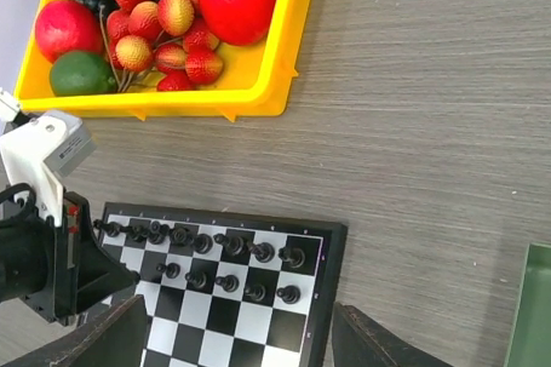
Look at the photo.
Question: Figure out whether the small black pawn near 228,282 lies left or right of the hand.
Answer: left

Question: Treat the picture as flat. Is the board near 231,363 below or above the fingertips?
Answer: below

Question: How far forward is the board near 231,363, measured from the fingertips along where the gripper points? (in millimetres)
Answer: 107 mm

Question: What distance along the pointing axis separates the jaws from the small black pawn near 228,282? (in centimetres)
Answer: 16.4 cm

